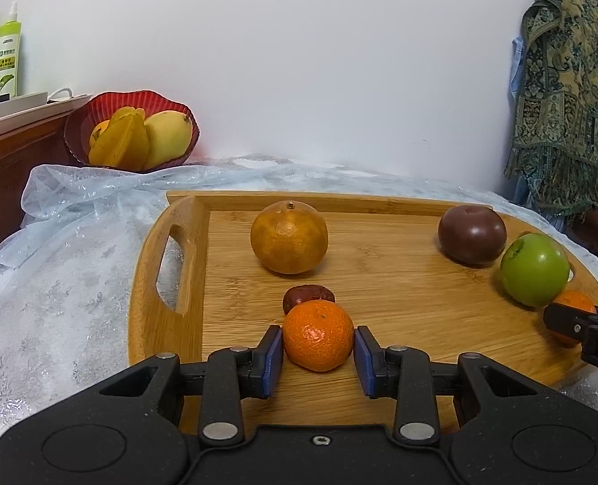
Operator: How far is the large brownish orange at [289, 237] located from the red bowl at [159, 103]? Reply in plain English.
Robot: They're about 45.6 centimetres apart.
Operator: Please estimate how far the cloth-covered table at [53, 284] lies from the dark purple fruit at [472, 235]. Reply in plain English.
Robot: It's about 34.2 centimetres.
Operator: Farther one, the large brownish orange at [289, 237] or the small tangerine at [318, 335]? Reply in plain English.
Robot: That would be the large brownish orange.
